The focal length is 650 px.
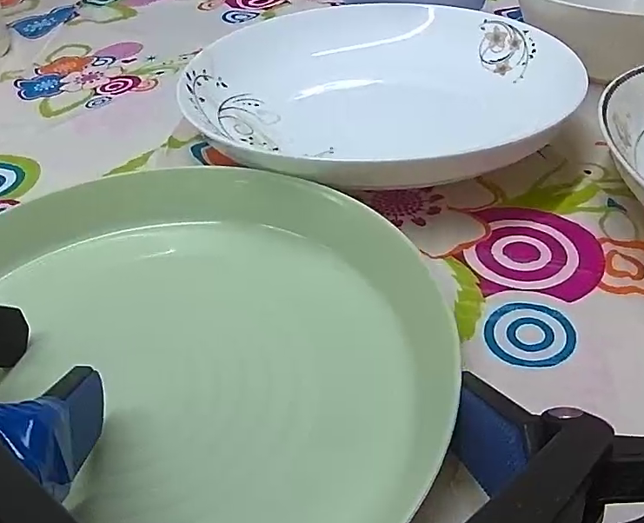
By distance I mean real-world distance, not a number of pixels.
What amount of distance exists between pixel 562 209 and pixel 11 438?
0.20m

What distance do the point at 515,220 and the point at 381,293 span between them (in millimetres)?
85

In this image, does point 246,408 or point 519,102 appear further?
point 519,102

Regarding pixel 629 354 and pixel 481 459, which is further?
pixel 629 354

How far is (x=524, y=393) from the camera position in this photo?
0.533 ft

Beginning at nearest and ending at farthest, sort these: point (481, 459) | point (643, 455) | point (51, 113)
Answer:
1. point (643, 455)
2. point (481, 459)
3. point (51, 113)

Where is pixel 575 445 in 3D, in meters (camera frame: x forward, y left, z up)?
(0.085, -0.036, -0.026)

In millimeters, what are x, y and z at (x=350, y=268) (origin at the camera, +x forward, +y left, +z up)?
(171, -8, -2)

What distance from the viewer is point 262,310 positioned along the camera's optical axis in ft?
0.56

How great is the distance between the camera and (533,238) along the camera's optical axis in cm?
21.5

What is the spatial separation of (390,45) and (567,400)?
219 millimetres

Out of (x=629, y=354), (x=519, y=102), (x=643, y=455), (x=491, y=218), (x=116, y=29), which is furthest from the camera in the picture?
(x=116, y=29)

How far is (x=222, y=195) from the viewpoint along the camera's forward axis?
0.631 ft

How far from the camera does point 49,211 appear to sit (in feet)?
0.62

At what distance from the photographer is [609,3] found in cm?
34.5

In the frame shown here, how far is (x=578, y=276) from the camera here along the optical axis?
0.20 meters

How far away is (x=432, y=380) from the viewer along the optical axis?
0.438ft

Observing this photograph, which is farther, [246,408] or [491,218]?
[491,218]

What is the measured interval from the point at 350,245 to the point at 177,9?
1.217ft

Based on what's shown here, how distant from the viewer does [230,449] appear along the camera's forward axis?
0.455ft

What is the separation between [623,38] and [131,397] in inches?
10.55

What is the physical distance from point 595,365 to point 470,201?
0.09 meters

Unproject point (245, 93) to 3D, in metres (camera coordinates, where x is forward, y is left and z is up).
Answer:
(0.297, 0.036, 0.079)
